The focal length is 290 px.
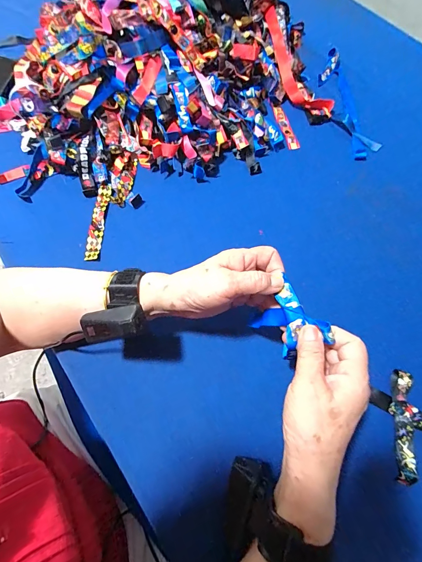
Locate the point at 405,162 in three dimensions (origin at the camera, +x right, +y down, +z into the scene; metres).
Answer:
(0.358, -0.219, 0.541)

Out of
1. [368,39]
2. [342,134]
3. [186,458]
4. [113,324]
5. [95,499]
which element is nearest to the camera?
[113,324]

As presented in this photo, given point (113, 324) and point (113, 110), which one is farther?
point (113, 110)

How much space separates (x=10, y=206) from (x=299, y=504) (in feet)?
1.772

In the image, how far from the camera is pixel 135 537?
36.9 cm

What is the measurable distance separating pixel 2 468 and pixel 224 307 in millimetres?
247

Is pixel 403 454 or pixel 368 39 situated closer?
pixel 403 454

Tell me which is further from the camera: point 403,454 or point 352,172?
point 352,172

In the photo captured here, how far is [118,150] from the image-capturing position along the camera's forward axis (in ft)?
1.585

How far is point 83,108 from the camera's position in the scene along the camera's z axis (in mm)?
457

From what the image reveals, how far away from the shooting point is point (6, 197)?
1.547 feet

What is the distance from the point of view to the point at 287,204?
0.497m

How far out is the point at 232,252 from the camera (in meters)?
0.317

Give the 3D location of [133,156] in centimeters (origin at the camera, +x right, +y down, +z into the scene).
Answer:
(-13.1, -21.0, 49.4)

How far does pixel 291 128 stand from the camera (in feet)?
1.819

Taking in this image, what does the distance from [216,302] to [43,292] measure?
20.1 cm

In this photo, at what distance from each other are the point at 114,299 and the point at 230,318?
0.513 ft

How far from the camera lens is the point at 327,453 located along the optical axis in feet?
0.777

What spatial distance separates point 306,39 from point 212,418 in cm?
82.1

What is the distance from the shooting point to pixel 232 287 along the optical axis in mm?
293

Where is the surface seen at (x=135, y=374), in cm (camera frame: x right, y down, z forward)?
(-9.5, 11.9, 37.0)

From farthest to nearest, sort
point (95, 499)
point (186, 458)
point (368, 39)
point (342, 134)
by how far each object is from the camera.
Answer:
point (368, 39) > point (342, 134) > point (95, 499) > point (186, 458)

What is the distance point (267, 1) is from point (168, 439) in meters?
0.829
